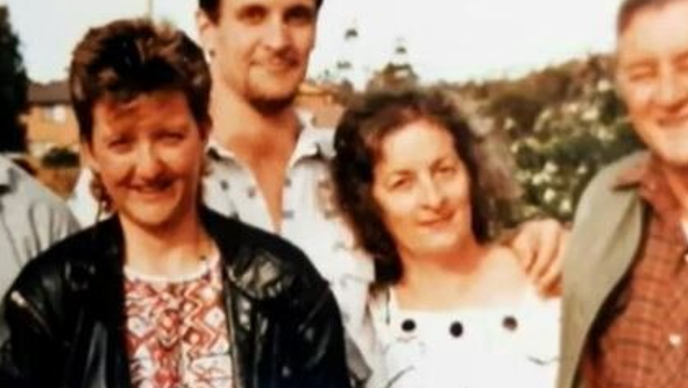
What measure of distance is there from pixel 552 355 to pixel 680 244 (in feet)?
0.83

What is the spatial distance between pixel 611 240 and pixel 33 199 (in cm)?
89

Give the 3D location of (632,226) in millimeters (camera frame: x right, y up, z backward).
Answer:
(435, -48, -2269)

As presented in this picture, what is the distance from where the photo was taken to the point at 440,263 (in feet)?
7.59

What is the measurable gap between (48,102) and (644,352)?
98cm

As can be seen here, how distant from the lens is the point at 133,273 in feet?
7.36

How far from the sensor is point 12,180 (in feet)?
7.54

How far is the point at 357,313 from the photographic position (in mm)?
2304

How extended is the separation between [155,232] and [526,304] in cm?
58

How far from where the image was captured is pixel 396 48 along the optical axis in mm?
2327

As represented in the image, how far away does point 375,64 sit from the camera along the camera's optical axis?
7.60ft

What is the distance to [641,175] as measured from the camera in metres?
2.27

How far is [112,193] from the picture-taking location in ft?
7.41

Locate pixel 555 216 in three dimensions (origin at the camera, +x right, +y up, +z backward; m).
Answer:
(0.32, -0.03, -2.31)

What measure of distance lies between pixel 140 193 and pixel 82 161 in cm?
10

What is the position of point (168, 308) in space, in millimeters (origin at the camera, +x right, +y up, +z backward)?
(-263, -171, -2230)

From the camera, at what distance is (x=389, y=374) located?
229cm

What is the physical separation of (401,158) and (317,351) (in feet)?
1.05
